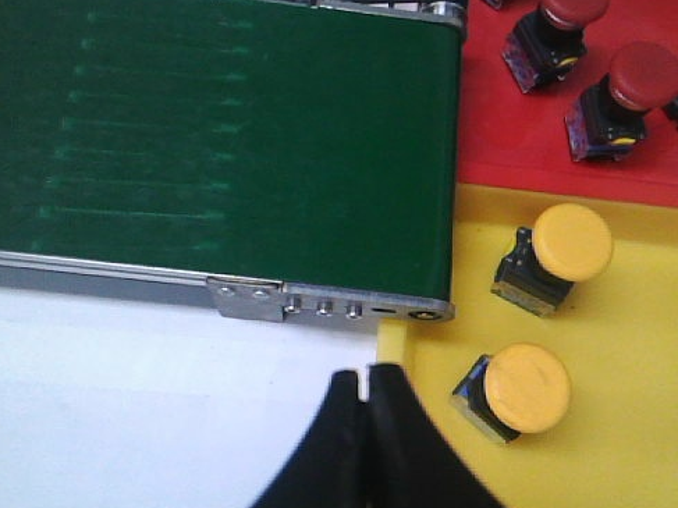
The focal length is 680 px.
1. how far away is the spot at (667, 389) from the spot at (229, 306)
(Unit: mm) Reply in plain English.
Straight line: 240 mm.
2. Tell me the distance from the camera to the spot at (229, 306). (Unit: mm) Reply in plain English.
Estimated at 351 mm.
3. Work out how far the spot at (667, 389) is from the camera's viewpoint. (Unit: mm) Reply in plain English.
That's 372 mm.
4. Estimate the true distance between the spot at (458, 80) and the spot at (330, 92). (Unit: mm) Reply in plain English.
66 mm
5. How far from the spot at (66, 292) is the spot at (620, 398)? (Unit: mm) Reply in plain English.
The distance is about 302 mm.
